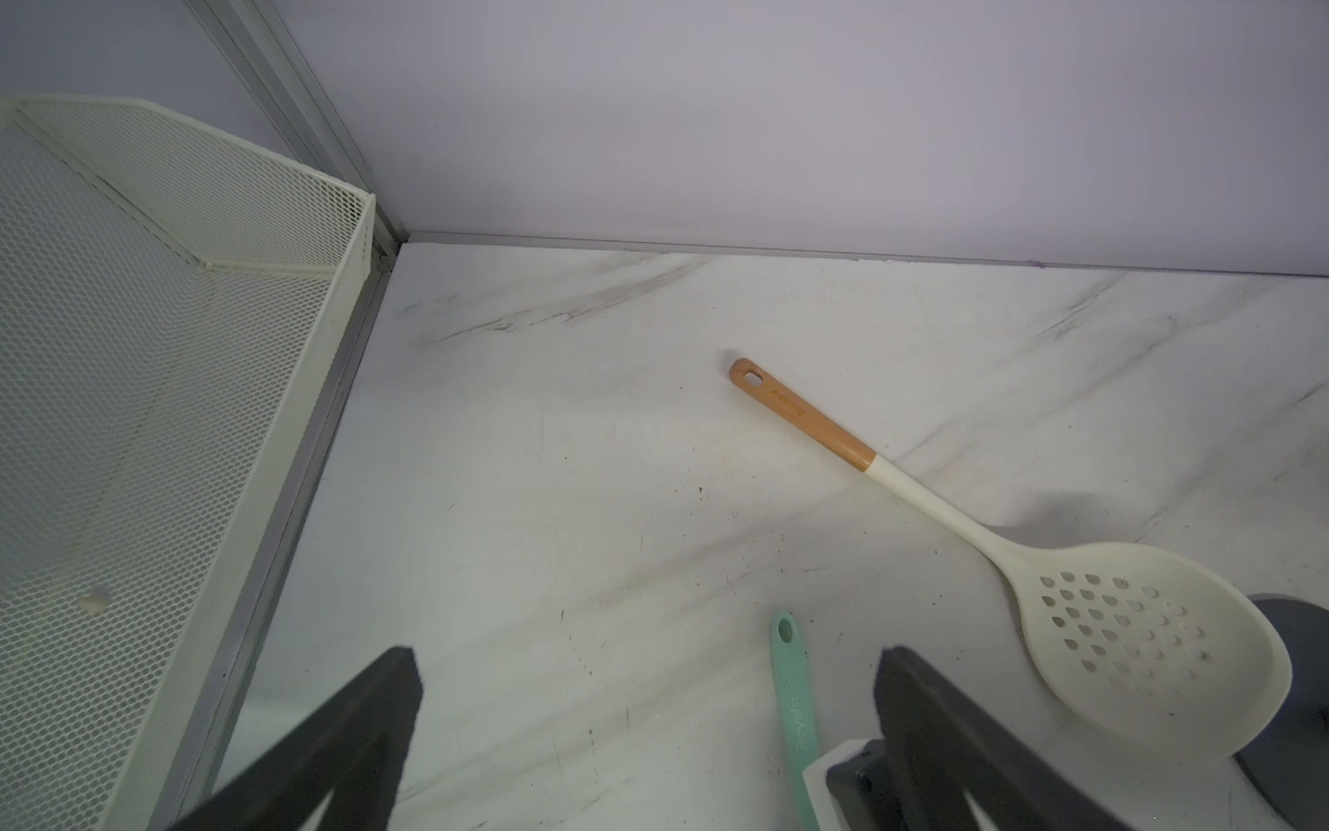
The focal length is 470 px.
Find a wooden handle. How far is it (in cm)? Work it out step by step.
Position in the image: (749, 376)
Endpoints: (732, 365), (871, 463)
Span in pixels = sqrt((871 - 732)^2 + (463 - 365)^2) = 170 px
Real span: about 12.5 cm
Distance = focal length * real span / span in pixels = 470 * 12.5 / 170 = 34.6 cm
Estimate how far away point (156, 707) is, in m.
0.15
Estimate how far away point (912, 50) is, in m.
0.32
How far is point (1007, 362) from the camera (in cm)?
39.8
